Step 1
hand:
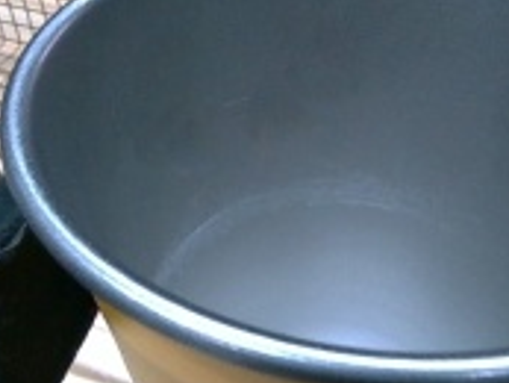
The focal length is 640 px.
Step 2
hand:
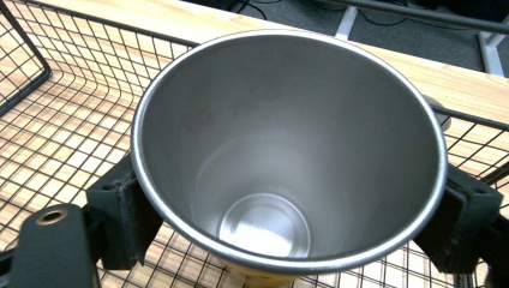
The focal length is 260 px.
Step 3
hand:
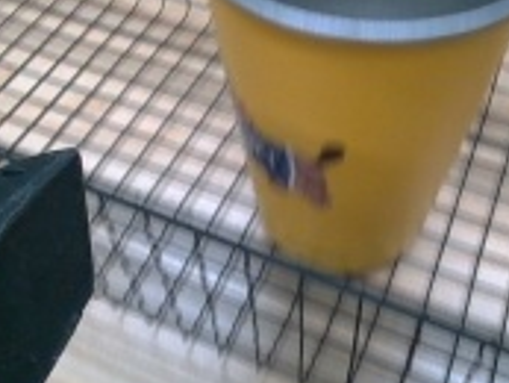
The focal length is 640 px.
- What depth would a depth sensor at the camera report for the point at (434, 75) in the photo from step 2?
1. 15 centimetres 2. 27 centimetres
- 2
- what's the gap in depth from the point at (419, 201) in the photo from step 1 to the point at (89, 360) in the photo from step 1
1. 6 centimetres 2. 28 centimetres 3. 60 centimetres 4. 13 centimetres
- 4
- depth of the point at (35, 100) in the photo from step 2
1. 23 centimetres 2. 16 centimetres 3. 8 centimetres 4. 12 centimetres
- 1
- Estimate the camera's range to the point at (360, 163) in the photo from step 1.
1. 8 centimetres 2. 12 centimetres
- 2
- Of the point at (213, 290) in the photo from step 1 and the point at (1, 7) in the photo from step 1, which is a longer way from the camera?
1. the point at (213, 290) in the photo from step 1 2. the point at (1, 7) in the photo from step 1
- 2
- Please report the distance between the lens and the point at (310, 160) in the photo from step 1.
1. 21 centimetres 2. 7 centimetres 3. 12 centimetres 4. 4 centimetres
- 3
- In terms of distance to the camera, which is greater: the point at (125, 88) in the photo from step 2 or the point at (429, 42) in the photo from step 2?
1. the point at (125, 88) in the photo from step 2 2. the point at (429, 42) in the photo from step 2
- 2
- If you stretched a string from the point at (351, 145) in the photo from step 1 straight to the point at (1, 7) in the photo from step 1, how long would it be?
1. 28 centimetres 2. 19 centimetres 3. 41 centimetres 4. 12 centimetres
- 3
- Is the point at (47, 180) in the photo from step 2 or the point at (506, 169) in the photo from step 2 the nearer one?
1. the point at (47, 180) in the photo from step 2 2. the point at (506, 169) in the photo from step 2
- 2
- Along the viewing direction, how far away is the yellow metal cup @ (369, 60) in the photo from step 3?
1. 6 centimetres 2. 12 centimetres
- 2
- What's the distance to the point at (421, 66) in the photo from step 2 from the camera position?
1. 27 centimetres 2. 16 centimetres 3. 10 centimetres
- 1
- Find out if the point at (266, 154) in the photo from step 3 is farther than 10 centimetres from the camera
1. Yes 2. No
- 1
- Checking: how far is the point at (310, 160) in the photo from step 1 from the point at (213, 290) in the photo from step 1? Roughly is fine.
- 3 centimetres
